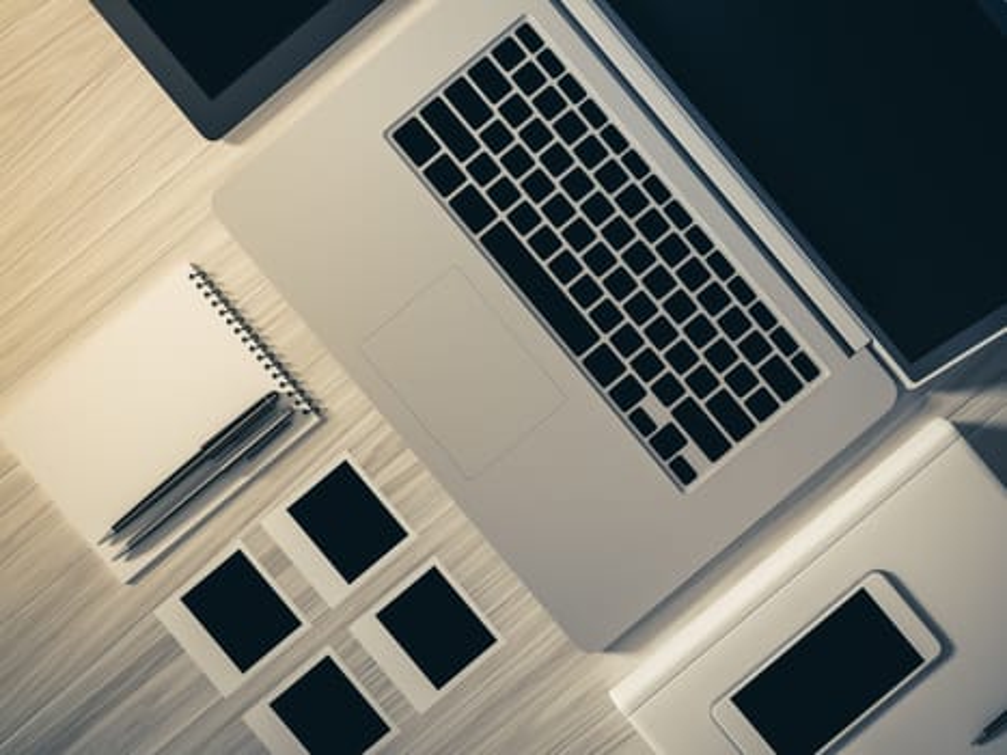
Question: How far is the black pen located at [212, 477] from where the picture was taken?
Answer: ~93.9 cm

Question: Depth estimate for the keyboard key located at [540, 287], please.
Answer: ~89.2 cm

Question: Guess how far the spot at pixel [33, 641] is from the lens.
Answer: ~96.3 cm

Question: Between the black pen located at [212, 477] and the spiral binding coil located at [253, 341], how far is it?
Answer: ~8.7 cm

Question: Can you tell how far the spiral binding coil is from the camera?
Answer: ~94.0 cm

Question: From this vantage point, how far off is the laptop keyboard?
Answer: ~88.5 cm

